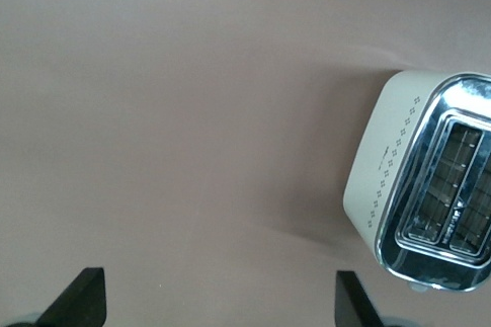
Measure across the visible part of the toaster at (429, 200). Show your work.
Physical size ≈ 24.3 cm
Edge pixels: (396, 274), (487, 75)
Size in pixels = √((487 − 396)² + (274 − 75)²) = 219 px
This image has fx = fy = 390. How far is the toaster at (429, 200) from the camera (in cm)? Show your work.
Depth = focal length × physical size ÷ size in pixels = 390 × 24.3 ÷ 219 = 43.3 cm
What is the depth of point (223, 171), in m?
0.61
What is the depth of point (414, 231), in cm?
45.4
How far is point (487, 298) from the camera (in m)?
0.66
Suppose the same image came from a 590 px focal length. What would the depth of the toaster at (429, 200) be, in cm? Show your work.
Depth = focal length × physical size ÷ size in pixels = 590 × 24.3 ÷ 219 = 65.5 cm
